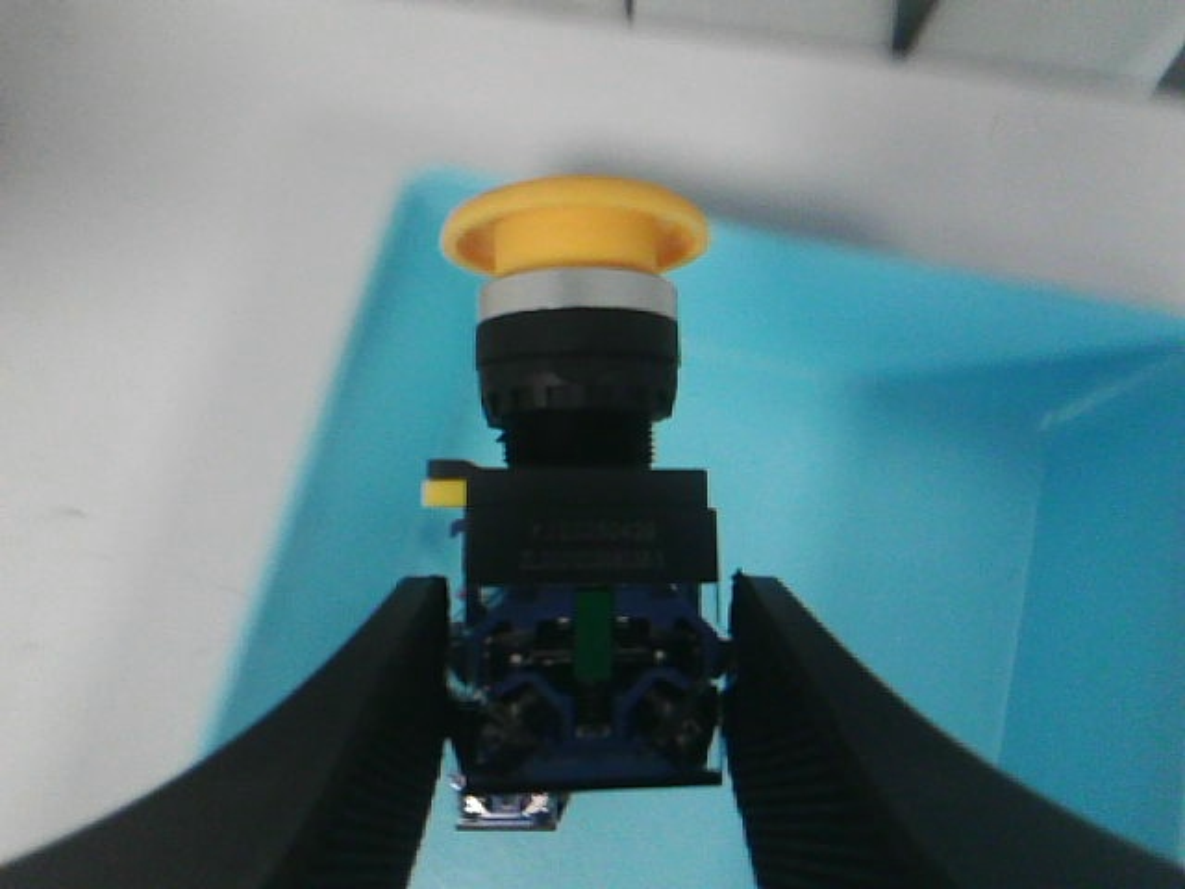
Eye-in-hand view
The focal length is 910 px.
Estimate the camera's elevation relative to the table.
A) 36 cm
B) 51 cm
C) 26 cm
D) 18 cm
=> A
